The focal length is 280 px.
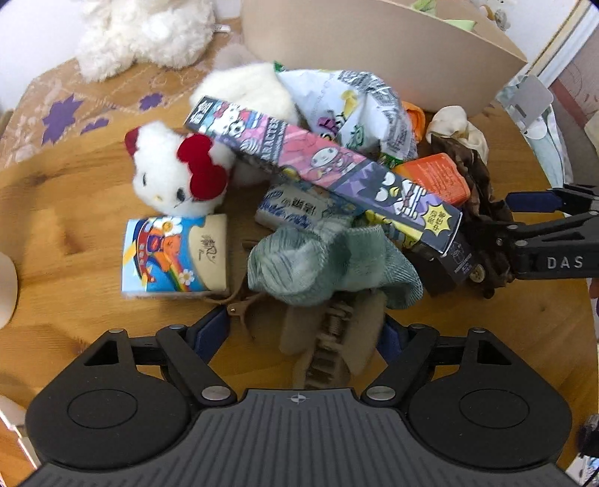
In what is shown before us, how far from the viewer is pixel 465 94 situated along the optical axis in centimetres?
21.2

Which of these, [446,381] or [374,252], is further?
[374,252]

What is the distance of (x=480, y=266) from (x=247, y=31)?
0.793 feet

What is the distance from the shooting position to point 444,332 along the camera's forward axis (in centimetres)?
17.6

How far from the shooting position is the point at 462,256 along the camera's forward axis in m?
0.164

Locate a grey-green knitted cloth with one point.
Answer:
(330, 262)

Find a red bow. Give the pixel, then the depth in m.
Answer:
[207,178], 0.141 m

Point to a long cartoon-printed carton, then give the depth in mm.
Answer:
(322, 169), 128 mm

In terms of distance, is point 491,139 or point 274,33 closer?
point 274,33

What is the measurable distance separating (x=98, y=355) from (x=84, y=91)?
309 millimetres

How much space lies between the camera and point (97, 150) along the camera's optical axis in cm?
18.6

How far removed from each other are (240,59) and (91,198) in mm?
156

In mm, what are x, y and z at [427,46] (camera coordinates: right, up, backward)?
(98, 154, -157)

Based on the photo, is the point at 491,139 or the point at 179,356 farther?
the point at 491,139

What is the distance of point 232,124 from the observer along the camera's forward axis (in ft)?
0.459

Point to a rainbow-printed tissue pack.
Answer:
(174,259)

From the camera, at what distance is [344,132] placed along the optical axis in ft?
0.531

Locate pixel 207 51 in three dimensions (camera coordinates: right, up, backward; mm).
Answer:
(-104, 221, -246)

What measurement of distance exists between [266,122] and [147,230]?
9.2cm

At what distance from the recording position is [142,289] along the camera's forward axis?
13.8cm

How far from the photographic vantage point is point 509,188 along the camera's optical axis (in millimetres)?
240
